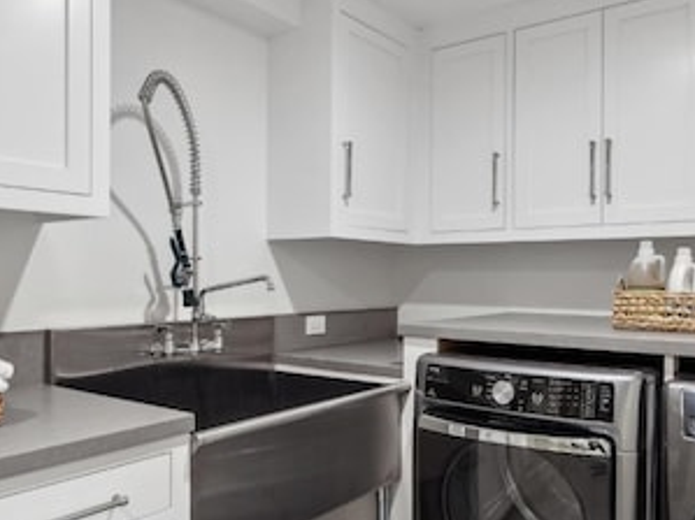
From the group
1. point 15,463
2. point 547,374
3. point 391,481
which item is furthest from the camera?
point 391,481

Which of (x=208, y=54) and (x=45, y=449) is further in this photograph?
(x=208, y=54)

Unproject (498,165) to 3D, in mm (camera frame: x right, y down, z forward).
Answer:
(581, -355, 2465)

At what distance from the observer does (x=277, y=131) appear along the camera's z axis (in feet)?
8.02

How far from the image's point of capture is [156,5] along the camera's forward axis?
211 cm

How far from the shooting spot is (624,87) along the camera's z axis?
2187 mm

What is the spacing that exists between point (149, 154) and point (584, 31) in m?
1.55

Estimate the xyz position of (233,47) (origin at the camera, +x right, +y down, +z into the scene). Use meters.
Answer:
(-0.40, -0.75, 2.36)

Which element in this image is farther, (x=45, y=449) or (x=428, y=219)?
(x=428, y=219)

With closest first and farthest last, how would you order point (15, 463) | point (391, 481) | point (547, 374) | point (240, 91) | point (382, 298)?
point (15, 463) < point (547, 374) < point (391, 481) < point (240, 91) < point (382, 298)

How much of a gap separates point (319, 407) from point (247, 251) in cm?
86

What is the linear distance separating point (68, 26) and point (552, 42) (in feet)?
5.36

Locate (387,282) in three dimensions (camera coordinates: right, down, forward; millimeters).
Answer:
(191, 112, 3045)

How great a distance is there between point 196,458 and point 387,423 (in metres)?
0.74

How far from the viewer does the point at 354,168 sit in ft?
7.75

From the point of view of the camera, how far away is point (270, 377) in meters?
2.18

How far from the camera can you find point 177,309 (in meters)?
2.11

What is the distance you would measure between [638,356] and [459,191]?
1017 millimetres

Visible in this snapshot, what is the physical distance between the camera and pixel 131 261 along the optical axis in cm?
201

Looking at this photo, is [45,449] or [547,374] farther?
[547,374]

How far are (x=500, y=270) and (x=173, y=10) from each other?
161 cm

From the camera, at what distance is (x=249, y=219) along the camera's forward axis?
2.40 meters

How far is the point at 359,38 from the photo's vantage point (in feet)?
7.87
